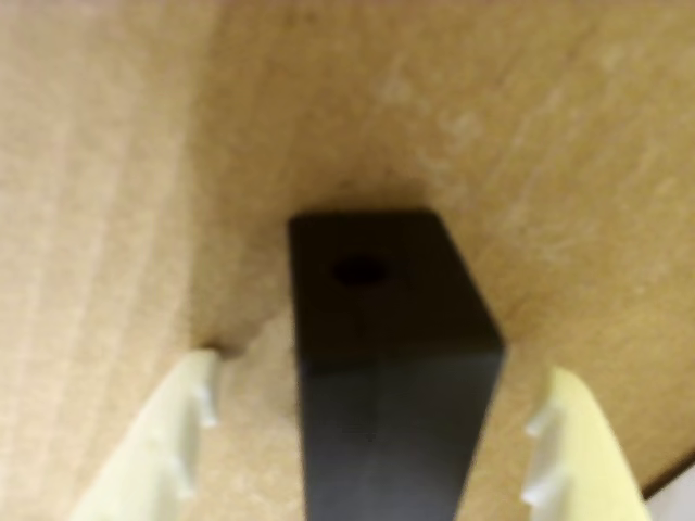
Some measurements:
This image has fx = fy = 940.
Tell me the distance from the viewpoint to the black block at [381, 325]. Answer in cm. 6 centimetres
distance camera the spot at [49, 150]
Answer in cm. 7 centimetres
What is the depth value of the spot at [248, 309]? Answer in cm. 9 centimetres
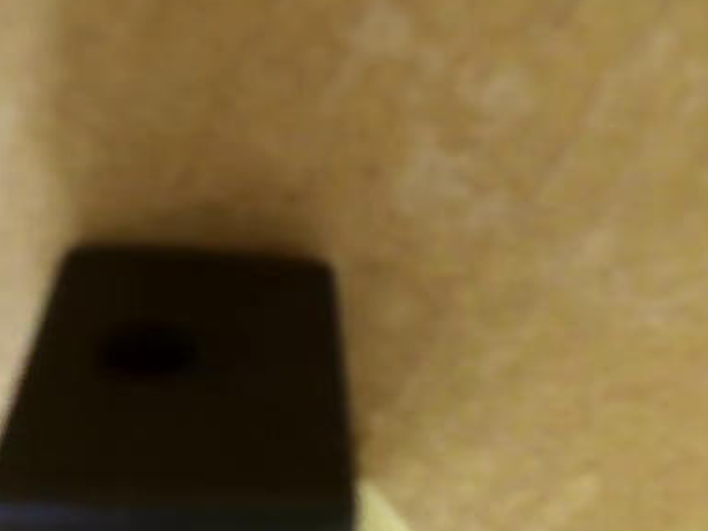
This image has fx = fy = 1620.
Tell me the distance from the viewpoint to the spot at [701, 526]. Answer in cm. 11 centimetres
distance camera the spot at [544, 494]
Answer in cm. 10 centimetres
What is the depth value of the spot at [299, 212]? Answer in cm. 7 centimetres
